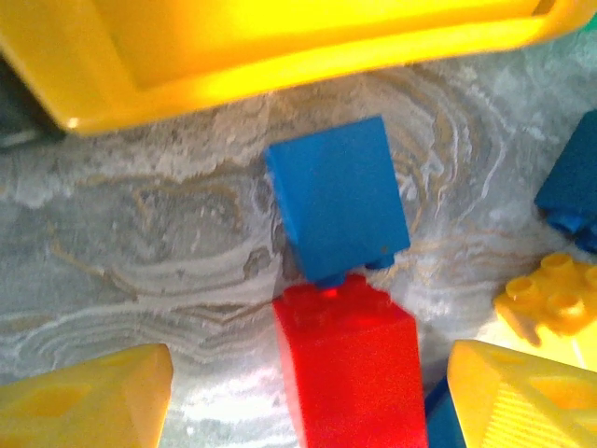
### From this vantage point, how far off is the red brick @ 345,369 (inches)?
about 3.6 in

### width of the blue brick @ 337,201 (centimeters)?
about 3.3 cm

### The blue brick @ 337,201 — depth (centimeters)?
about 9.7 cm

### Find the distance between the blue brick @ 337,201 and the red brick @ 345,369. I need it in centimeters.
about 4.2 cm

